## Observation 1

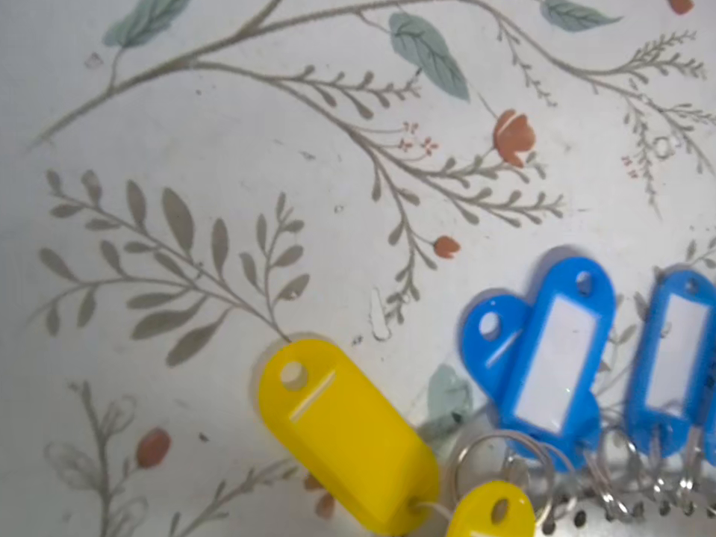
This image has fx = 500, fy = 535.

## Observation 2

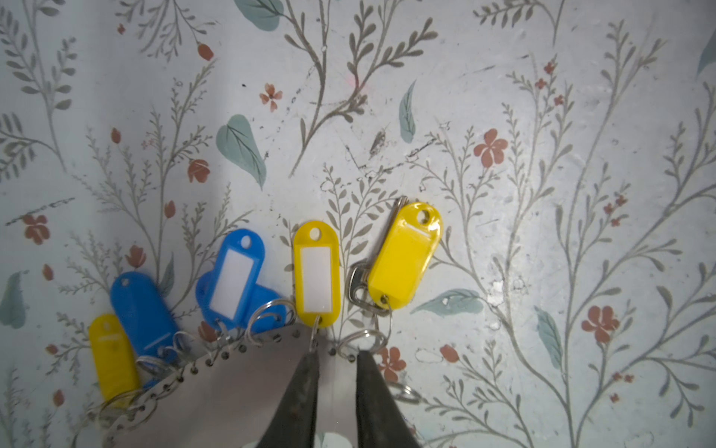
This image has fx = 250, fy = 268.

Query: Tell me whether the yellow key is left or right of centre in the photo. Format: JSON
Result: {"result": "left"}
